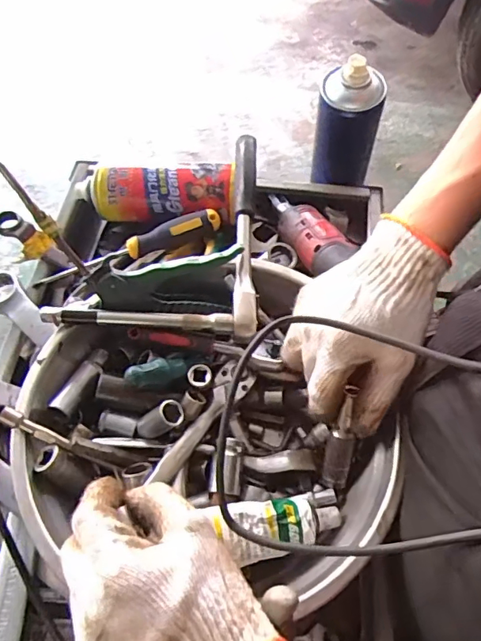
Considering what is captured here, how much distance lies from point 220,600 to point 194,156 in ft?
5.74

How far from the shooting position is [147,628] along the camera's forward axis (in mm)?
242

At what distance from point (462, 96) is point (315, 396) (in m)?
2.16

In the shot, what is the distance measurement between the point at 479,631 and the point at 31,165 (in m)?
1.82

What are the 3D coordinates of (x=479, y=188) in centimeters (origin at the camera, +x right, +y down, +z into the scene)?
(14.8, -8.2, 31.5)

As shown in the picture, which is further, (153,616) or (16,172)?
(16,172)

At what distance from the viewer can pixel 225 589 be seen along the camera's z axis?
26.1 centimetres

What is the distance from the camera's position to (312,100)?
6.914 feet

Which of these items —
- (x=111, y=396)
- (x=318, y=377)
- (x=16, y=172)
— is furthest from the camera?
(x=16, y=172)

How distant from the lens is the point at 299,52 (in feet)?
7.46

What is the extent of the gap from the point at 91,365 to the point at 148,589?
0.635 ft

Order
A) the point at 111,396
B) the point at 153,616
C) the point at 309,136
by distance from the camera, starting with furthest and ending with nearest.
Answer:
the point at 309,136 → the point at 111,396 → the point at 153,616

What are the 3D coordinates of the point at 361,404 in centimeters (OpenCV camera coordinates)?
(8.2, 5.7, 34.4)

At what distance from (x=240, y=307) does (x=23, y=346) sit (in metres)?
0.22

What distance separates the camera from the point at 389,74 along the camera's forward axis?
88.12 inches

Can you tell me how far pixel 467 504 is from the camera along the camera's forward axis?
26.0 centimetres

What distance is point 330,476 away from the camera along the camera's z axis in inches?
14.87

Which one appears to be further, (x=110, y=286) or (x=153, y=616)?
(x=110, y=286)

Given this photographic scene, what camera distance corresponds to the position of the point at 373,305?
32.4 centimetres

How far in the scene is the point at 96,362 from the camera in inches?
15.86

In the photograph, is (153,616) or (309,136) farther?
(309,136)

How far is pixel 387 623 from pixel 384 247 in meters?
0.26

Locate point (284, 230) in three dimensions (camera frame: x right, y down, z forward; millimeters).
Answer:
(46, -93, 527)
